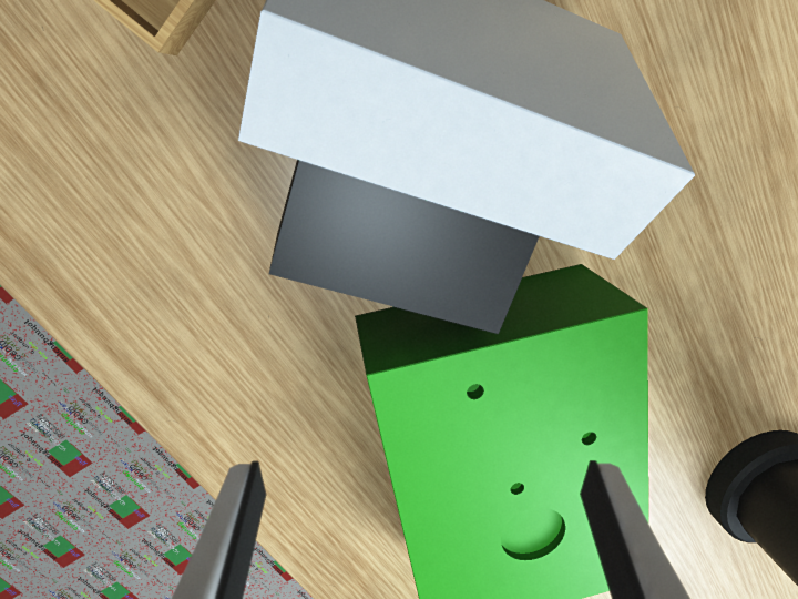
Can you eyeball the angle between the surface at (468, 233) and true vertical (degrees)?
90°
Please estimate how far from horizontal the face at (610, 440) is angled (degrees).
0°
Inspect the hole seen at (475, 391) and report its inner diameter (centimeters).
1 centimeter
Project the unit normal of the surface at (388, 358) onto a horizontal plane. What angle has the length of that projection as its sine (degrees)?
90°
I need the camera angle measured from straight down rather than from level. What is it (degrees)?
23°
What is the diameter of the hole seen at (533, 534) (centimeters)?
4 centimeters
